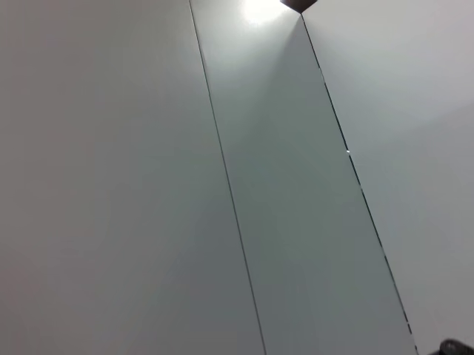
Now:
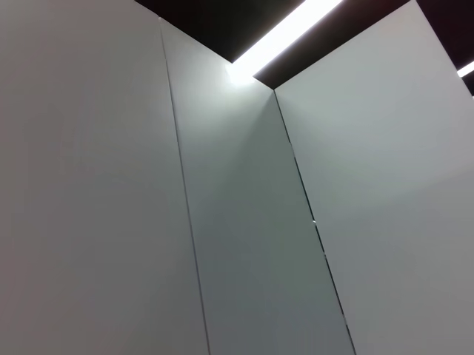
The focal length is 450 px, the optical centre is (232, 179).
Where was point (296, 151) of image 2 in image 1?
[327, 78]
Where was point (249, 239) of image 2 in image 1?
[282, 169]
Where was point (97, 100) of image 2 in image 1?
[121, 34]
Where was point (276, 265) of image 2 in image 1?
[310, 193]
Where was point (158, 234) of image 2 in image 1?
[193, 166]
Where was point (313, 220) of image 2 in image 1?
[347, 149]
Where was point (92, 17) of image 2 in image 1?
out of view
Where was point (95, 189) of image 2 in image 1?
[127, 125]
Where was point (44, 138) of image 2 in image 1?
[73, 75]
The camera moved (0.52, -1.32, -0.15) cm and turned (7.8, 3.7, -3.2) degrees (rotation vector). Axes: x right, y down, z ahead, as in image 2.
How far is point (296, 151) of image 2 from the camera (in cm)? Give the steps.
Same point in image 1: (327, 78)
Lens distortion: small
With the camera's turn undone = (327, 78) rotated by (-7.8, -3.7, 3.2) degrees = (299, 146)
Parallax in y = 146 − 151 = -5 px, too small to triangulate
Depth ≈ 119.6 cm
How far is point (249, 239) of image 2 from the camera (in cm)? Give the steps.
Same point in image 1: (282, 169)
Lens distortion: small
With the camera's turn undone = (282, 169) rotated by (-7.8, -3.7, 3.2) degrees = (252, 232)
Parallax in y = 232 − 239 = -7 px, too small to triangulate
Depth ≈ 84.9 cm
